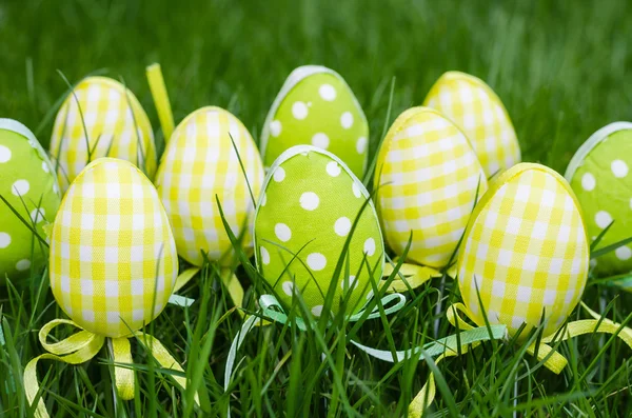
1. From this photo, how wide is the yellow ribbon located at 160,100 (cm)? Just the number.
0.6
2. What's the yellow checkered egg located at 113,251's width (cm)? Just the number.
4.0
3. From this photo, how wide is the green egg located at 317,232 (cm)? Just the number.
4.3
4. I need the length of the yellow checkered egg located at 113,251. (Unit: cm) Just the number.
5.9
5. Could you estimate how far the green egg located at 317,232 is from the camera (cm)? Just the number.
35.3
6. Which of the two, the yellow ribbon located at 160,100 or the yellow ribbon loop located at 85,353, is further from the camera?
yellow ribbon
